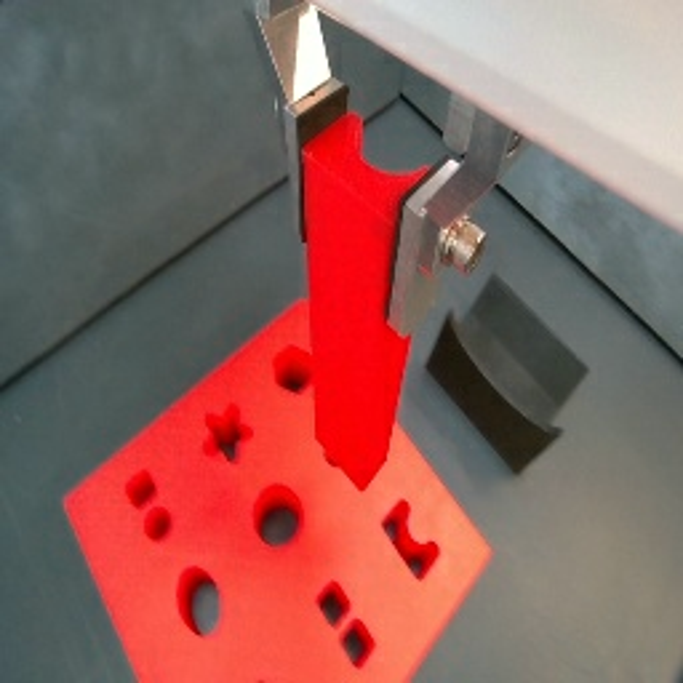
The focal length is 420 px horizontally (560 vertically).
Is a red board in the frame? Return a boolean.
Answer: true
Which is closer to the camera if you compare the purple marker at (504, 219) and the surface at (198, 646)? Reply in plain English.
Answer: I don't see any purple marker in this image.
